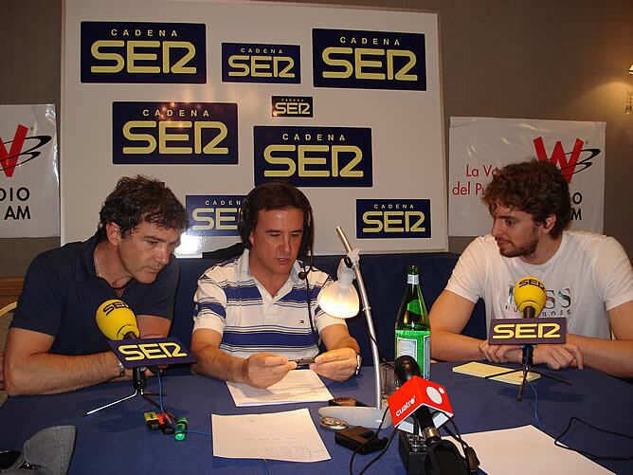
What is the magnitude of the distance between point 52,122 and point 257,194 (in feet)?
6.09

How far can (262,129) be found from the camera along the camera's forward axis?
3.49m

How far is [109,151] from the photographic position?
3316 millimetres

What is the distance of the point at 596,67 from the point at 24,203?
162 inches

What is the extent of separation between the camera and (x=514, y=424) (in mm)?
1390

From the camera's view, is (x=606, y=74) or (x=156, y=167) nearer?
(x=156, y=167)

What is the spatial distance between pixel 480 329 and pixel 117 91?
103 inches

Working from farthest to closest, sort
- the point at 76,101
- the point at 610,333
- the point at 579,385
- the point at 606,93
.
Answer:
1. the point at 606,93
2. the point at 76,101
3. the point at 610,333
4. the point at 579,385

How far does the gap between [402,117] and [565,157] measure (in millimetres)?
1313

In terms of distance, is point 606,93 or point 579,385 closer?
point 579,385

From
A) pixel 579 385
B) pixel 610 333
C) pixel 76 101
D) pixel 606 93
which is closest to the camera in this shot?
pixel 579 385

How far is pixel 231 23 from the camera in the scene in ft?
11.4

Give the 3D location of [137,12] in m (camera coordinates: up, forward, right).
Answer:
(1.38, 3.38, -1.09)

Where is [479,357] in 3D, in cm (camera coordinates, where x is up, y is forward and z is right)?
(-44, 202, 60)

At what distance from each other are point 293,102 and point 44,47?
63.1 inches

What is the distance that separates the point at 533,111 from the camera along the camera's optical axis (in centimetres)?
405

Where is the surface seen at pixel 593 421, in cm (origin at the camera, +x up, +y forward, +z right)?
(-46, 140, 70)

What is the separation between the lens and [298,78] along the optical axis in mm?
3541

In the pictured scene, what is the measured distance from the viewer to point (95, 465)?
114 centimetres

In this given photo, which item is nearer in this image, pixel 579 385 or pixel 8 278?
pixel 579 385

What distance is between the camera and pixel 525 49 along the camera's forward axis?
404 centimetres

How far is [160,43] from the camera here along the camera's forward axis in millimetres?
3402

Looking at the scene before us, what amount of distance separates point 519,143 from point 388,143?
3.47 ft
